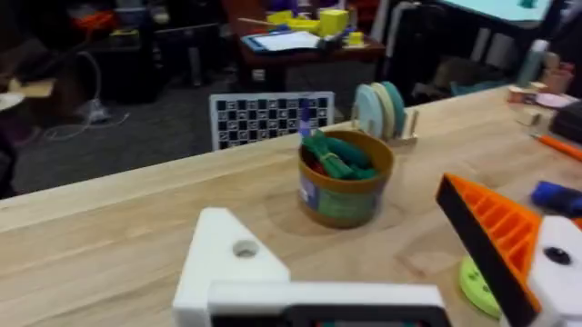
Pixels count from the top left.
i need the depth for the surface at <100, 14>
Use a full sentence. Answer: The surface at <100, 14> sits 351.3 cm from the camera.
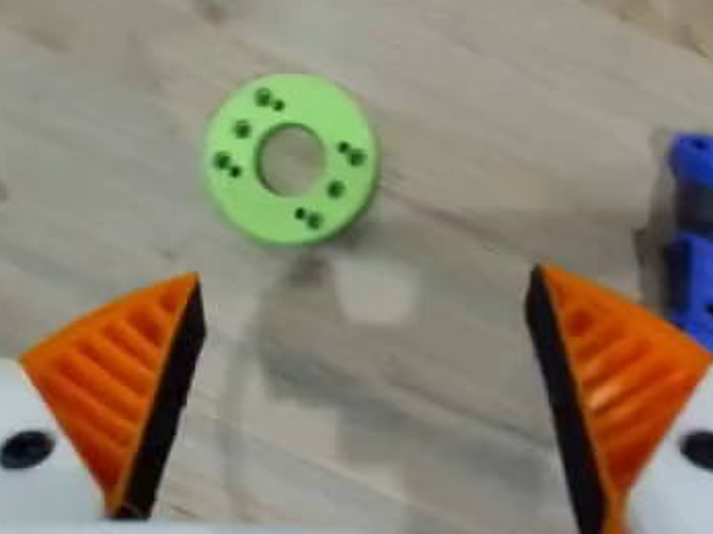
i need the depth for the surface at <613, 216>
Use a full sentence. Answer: The surface at <613, 216> sits 40.4 cm from the camera.
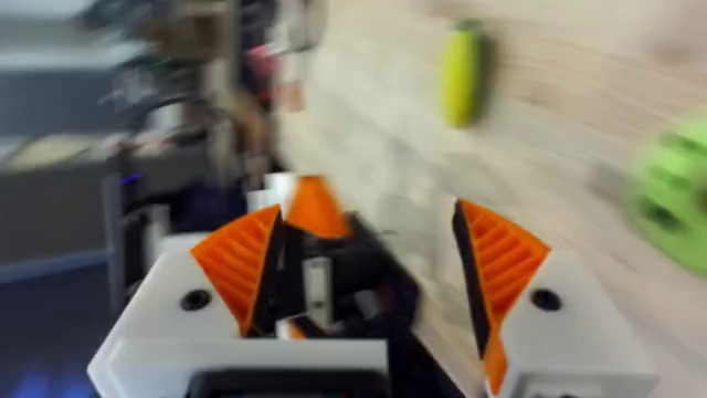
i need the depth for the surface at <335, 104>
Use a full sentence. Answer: The surface at <335, 104> sits 64.8 cm from the camera.
